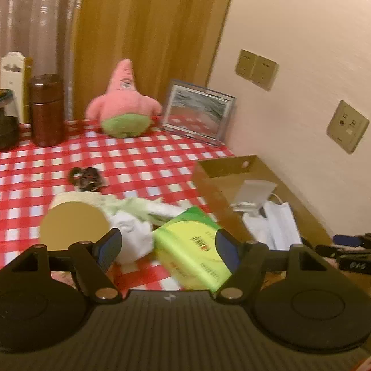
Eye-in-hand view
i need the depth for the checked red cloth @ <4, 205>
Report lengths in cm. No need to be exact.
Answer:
The camera is 33 cm from the checked red cloth @ <4, 205>.
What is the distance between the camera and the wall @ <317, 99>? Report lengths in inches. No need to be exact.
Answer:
It's roughly 16 in from the lens.
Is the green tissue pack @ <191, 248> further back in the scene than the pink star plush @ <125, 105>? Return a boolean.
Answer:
False
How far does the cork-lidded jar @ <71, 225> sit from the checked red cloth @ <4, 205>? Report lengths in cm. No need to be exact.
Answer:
My estimate is 27 cm.
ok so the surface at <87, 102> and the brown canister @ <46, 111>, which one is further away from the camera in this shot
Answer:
Probably the surface at <87, 102>.
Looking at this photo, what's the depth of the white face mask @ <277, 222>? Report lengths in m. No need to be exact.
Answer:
I'd estimate 0.46 m.
